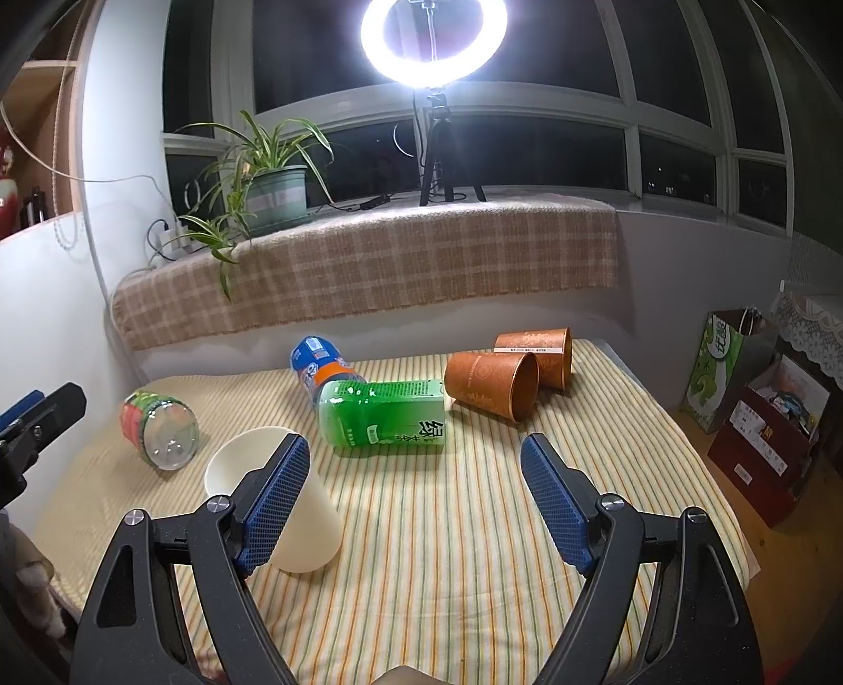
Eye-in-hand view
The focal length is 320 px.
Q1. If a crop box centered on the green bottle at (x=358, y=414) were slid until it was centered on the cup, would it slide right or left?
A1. right

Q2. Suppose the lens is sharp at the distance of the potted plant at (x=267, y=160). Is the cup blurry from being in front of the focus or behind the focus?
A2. in front of the focus

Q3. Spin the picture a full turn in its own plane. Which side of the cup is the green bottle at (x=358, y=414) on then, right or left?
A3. left

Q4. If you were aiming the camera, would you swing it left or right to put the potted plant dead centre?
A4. left

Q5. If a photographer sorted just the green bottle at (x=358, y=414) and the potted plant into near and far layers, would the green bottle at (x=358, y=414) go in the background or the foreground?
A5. the foreground

